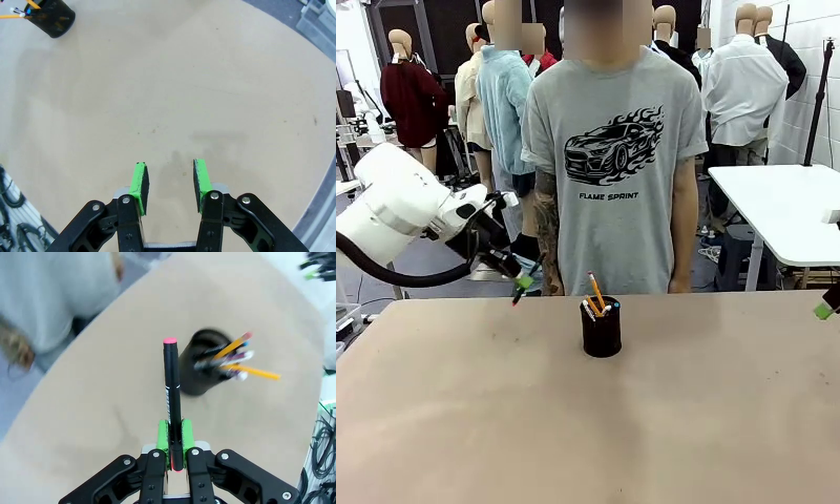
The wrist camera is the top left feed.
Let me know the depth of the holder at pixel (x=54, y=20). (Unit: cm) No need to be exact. 29 centimeters.
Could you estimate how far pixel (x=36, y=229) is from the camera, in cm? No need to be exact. 47 centimeters.
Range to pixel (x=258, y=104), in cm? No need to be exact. 28 centimeters.
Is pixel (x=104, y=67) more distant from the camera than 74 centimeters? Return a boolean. False
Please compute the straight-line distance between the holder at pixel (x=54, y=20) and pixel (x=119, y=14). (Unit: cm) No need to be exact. 14 centimeters.
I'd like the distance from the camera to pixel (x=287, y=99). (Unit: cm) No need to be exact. 27 centimeters.
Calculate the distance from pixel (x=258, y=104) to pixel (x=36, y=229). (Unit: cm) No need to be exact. 72 centimeters.
